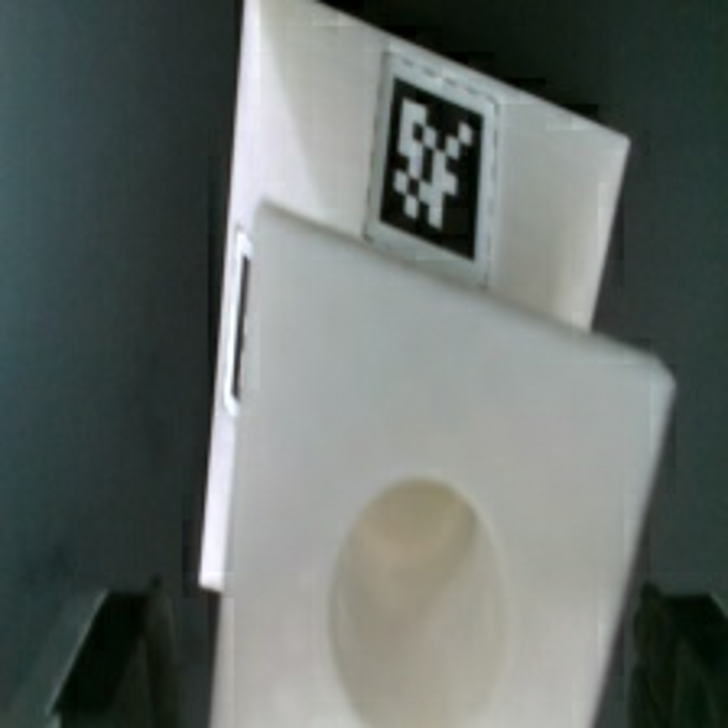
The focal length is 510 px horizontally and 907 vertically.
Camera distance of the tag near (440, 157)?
About 10.9 cm.
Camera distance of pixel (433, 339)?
About 6.7 cm.
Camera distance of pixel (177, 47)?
About 12.2 cm.
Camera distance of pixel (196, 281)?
About 13.2 cm.
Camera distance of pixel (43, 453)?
About 14.0 cm.
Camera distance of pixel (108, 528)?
About 14.4 cm.
